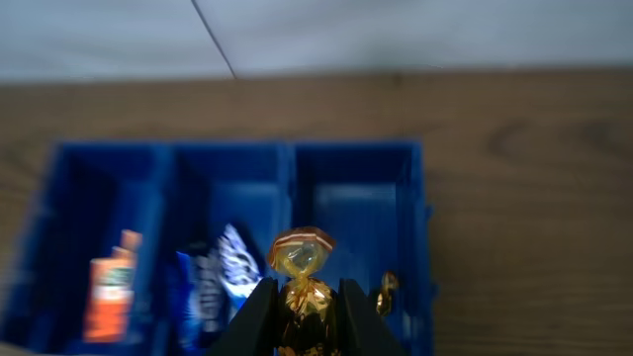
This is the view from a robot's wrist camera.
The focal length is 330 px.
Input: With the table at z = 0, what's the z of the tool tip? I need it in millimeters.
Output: 201
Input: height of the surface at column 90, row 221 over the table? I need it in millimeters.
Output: 41
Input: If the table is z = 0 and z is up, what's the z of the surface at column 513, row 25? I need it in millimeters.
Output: 67
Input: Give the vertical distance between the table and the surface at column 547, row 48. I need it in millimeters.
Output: 34
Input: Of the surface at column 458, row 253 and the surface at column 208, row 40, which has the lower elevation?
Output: surface at column 458, row 253
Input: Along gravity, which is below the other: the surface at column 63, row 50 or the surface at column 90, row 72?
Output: surface at column 90, row 72
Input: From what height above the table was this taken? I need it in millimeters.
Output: 304
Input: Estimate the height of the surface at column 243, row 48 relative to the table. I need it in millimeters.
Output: 46
